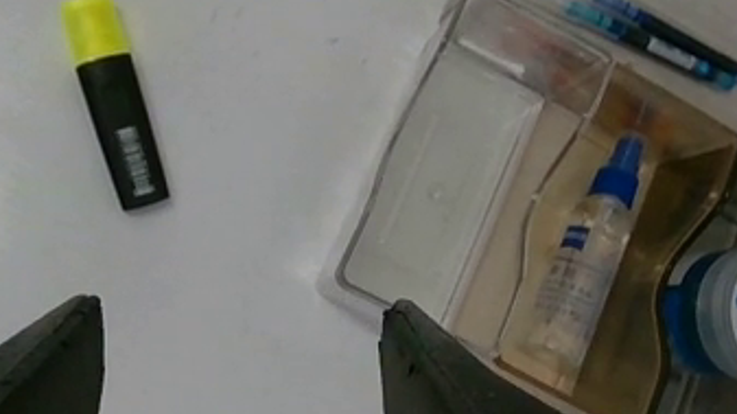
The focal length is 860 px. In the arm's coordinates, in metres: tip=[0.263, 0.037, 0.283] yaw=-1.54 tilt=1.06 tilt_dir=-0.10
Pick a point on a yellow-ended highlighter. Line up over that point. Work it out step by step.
Yellow-ended highlighter: at (101, 49)
Where the gripper would land: (139, 345)
Gap right in the image ≈ -0.024 m
Gap up in the image ≈ 0.138 m
Image right, in the arm's axes = (cos(yaw), sin(yaw)) = (cos(-1.54), sin(-1.54)) = (0.031, -1.000)
Image up, in the arm's axes = (-sin(yaw), cos(yaw)) = (1.000, 0.031)
Move = gap right × image right + gap up × image up = -0.024 × (0.031, -1.000) + 0.138 × (1.000, 0.031) = (0.137, 0.028) m
Target = tip + move = (0.263, 0.037) + (0.137, 0.028) = (0.400, 0.065) m
Length of the move = √(0.137² + 0.028²) = 0.140 m
Lined up before the move (within 0.02 m)? 0.140 ≥ 0.02, so no
